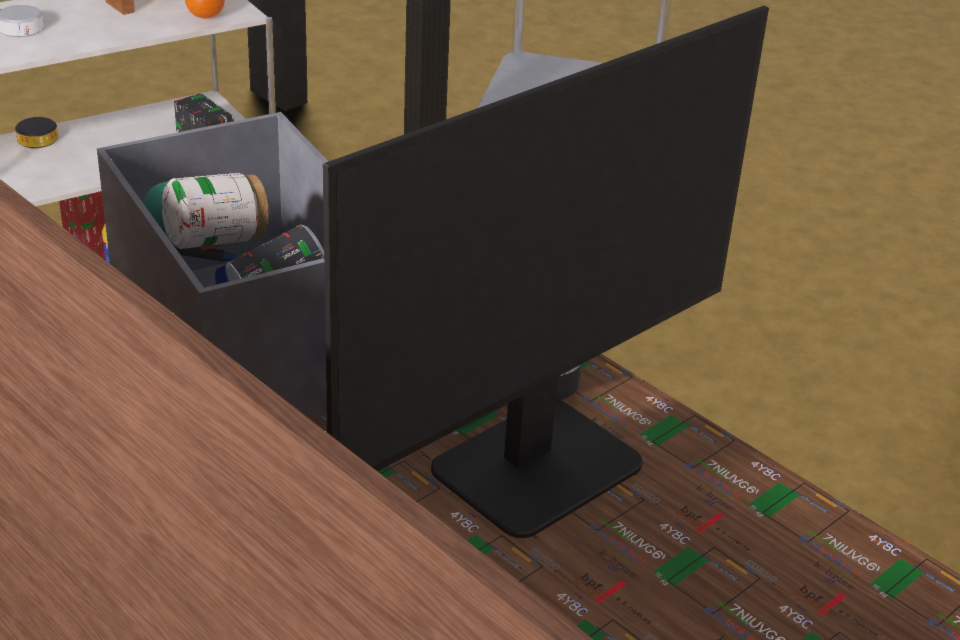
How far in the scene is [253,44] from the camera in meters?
4.521

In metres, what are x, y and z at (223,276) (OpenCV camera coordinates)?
(-0.342, -0.058, 1.921)

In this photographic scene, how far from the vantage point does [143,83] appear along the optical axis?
183.05 inches

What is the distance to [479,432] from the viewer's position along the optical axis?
1787 millimetres

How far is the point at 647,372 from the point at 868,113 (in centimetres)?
171.5

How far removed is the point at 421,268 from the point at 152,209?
566 millimetres

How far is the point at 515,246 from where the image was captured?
150.2cm

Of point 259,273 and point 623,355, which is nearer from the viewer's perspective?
point 259,273

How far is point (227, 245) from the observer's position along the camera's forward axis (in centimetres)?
206.0

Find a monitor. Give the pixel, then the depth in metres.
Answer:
(530,264), 1.534 metres

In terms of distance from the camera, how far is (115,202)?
186.8cm

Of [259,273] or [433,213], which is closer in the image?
[433,213]

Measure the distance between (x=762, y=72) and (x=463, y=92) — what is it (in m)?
1.057

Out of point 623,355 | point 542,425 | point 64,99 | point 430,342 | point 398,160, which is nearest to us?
point 398,160

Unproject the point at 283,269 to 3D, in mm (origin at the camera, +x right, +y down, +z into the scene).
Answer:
(-227, -58, 1668)

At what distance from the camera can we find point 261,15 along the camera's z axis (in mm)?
2931

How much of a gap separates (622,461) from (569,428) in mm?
85

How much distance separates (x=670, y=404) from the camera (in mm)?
1853
